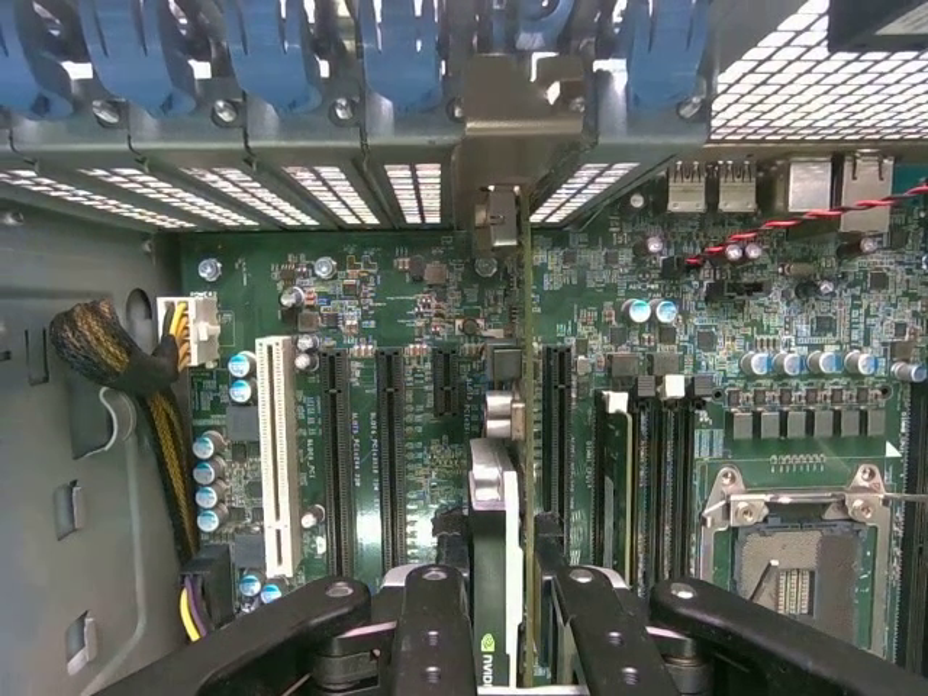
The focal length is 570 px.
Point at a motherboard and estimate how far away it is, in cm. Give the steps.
Location: (719, 405)
Opposite edges: (191, 416), (909, 431)
Span in pixels = √((909 - 191)² + (431 - 416)²) = 718 px
True span ≈ 27.6 cm
Distance from the camera = focal length × true span / span in pixels = 570 × 27.6 / 718 = 21.9 cm
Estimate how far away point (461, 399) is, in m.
0.21
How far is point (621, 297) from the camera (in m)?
0.21
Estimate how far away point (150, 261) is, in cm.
19.7
